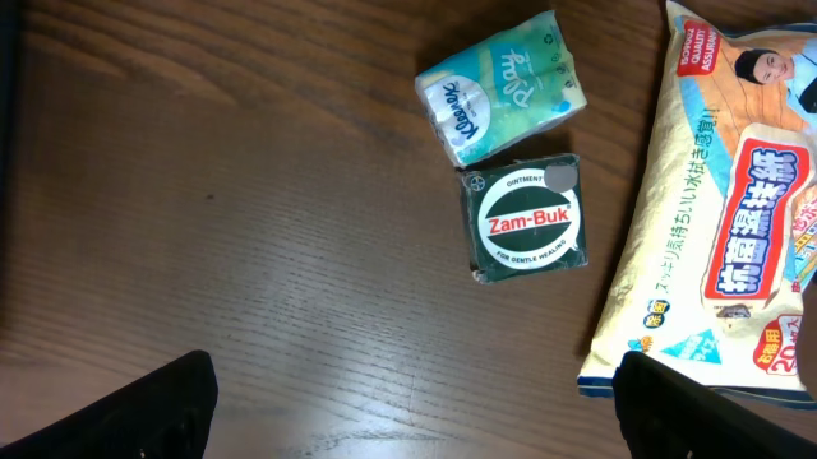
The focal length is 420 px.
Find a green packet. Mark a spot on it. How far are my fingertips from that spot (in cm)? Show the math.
Where the fingertips would meet: pixel (407, 376), depth ≈ 9.5 cm
Green packet: pixel (501, 91), depth ≈ 20.3 cm
Ahead = object depth - fingertip depth = 20.3 - 9.5 = 10.8 cm
Right of the fingertips ≈ 4.5 cm
Down from the fingertips ≈ -10.2 cm
Distance = √(ahead² + right² + down²) = √(10.8² + 4.5² + (-10.2)²) = 15.5 cm
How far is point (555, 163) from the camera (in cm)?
22.0
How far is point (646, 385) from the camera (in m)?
0.082
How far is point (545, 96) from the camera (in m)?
0.205
